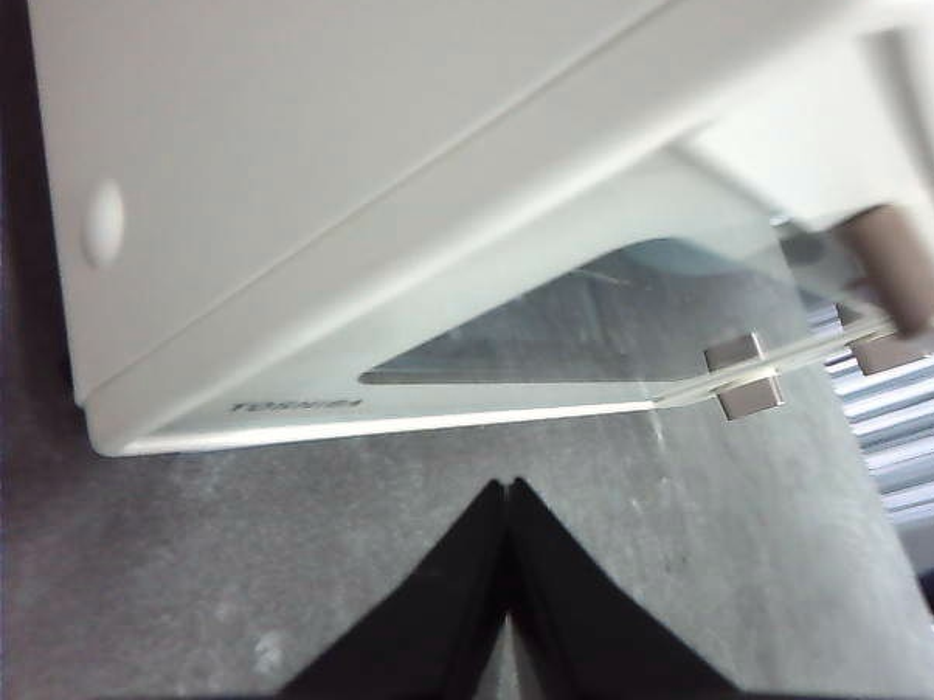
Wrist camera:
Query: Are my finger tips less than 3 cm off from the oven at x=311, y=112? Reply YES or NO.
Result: NO
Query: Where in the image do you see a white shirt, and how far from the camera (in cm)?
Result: There isn't a white shirt in this view.
